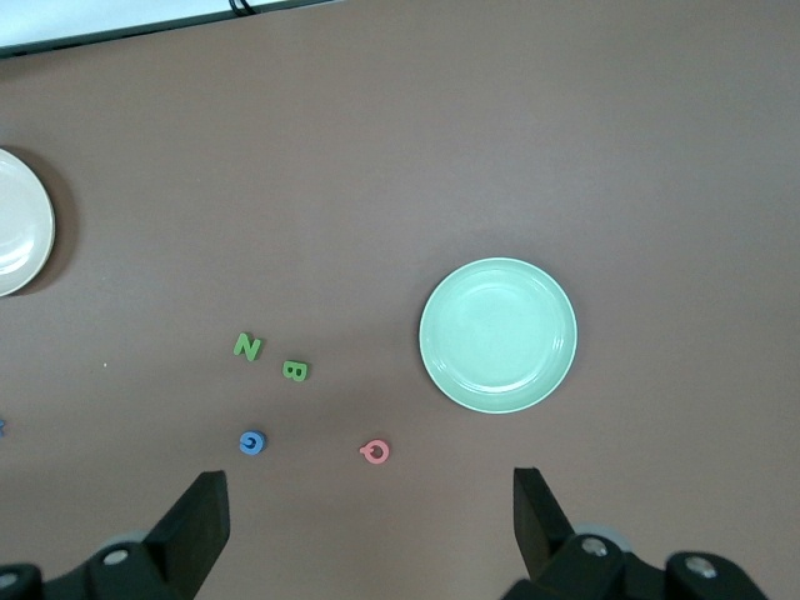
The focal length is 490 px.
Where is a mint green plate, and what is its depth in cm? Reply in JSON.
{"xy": [498, 328], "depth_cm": 63.0}
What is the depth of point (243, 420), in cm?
65.4
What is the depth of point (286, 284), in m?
0.639
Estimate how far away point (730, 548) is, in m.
0.645
